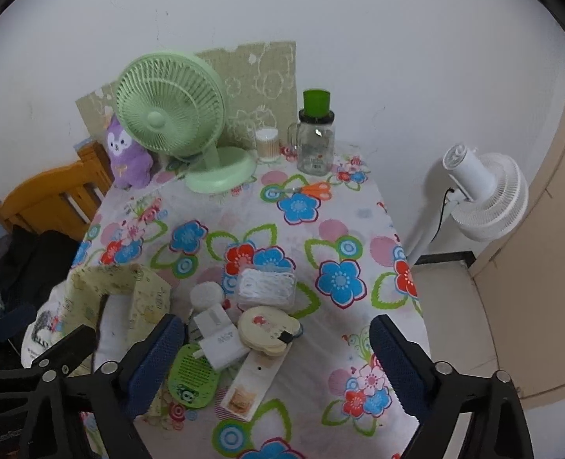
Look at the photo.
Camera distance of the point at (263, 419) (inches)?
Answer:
9 inches.
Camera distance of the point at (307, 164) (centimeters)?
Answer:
51 centimeters.
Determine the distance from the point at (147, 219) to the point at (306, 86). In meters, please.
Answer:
0.48 meters.
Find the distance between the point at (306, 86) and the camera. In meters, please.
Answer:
0.50 meters.
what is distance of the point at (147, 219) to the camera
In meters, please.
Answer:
0.48 meters.
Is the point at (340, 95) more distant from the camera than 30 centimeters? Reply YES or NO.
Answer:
YES.
